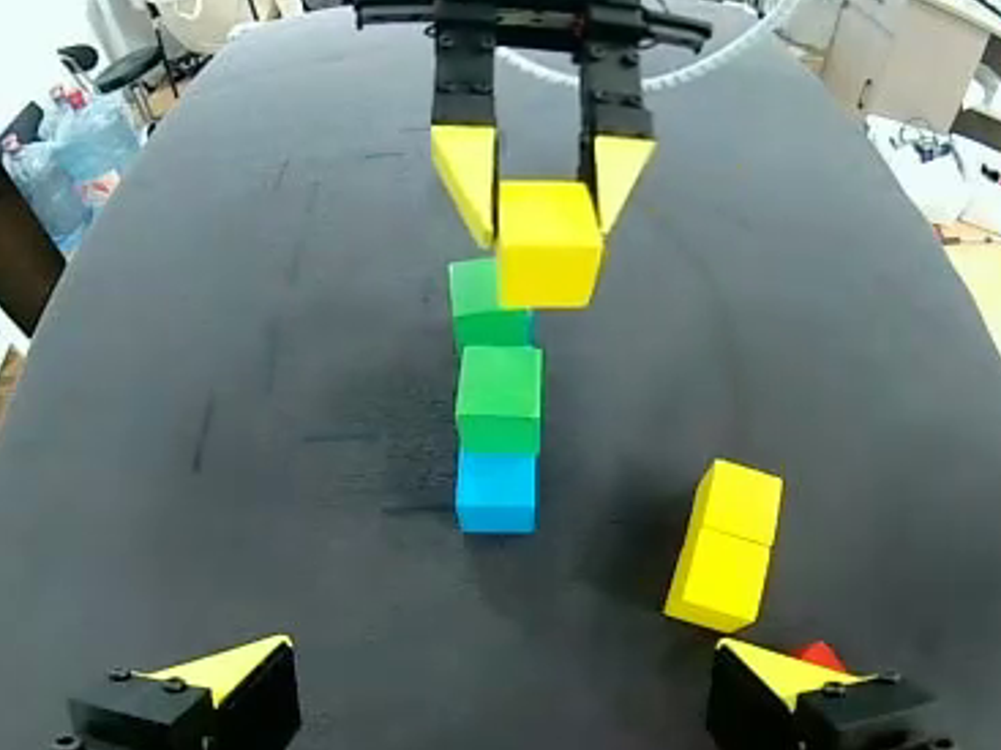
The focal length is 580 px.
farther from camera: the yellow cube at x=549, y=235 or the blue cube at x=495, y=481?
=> the blue cube
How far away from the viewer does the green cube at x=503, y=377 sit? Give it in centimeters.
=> about 20.8 centimetres
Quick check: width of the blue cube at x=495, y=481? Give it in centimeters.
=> about 3.0 centimetres
